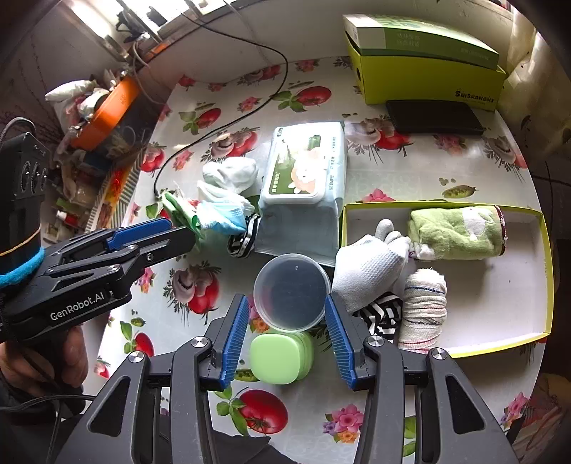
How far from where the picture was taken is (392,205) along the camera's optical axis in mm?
207

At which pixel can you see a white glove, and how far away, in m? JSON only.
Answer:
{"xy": [371, 271], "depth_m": 0.167}

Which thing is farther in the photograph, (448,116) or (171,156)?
(171,156)

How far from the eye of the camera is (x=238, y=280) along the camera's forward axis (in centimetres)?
27.7

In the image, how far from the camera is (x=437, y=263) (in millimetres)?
195

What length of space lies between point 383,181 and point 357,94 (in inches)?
7.86

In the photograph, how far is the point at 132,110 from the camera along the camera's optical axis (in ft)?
1.458

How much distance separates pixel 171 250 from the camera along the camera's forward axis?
13.2 centimetres

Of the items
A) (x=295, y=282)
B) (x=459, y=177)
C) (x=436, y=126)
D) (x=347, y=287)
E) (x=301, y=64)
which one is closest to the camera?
(x=347, y=287)

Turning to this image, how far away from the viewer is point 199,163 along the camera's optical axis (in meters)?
0.382

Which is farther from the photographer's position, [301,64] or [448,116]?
[301,64]

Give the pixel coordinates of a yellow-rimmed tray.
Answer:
[546,271]

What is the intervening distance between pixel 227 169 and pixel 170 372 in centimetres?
25.8

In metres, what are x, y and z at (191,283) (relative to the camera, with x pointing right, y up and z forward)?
(-0.141, -0.061, 0.304)

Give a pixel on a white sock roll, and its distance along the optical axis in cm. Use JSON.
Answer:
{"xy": [425, 307], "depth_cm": 15.6}

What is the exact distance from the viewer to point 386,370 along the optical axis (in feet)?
0.196

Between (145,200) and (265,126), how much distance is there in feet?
1.001

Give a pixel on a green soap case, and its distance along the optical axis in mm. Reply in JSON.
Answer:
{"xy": [280, 355], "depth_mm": 173}

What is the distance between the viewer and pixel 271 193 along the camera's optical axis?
217mm

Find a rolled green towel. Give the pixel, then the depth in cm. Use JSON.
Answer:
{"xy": [457, 232], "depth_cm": 16.6}

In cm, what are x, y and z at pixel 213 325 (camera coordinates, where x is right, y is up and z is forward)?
(-3.3, -3.8, 9.2)

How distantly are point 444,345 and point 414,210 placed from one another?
0.493ft

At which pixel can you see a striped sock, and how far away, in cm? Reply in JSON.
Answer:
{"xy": [382, 314], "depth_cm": 17.7}
